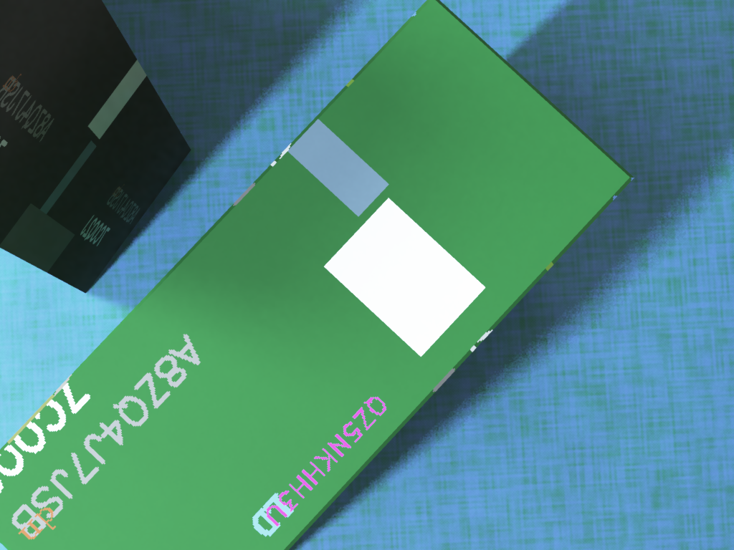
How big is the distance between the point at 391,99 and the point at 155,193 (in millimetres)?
224

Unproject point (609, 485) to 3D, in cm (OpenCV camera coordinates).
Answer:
(8.3, 7.2, 59.9)

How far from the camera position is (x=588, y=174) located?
0.39 m

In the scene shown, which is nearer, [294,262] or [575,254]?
[294,262]

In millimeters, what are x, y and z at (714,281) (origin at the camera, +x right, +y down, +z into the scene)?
(121, 2, 605)

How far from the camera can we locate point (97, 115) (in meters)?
0.47

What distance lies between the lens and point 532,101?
0.39 meters

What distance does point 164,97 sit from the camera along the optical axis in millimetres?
612

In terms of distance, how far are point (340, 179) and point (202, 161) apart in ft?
0.74

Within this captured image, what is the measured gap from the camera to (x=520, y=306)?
0.60m

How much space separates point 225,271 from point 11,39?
0.07 m

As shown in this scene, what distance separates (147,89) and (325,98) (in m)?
0.12

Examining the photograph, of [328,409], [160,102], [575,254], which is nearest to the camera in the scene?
[328,409]

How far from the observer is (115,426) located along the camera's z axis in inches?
15.17

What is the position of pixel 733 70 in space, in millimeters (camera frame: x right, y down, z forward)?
(129, -72, 613)

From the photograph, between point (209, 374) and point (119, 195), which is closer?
point (209, 374)

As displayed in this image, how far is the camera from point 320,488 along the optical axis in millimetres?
384

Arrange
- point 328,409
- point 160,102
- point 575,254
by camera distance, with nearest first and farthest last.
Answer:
point 328,409
point 160,102
point 575,254

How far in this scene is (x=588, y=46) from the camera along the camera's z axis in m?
0.61

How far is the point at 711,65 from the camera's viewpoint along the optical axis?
61.3cm

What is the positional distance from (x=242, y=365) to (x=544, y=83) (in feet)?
0.85

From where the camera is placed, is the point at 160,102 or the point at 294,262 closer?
the point at 294,262

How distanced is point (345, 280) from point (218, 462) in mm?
49
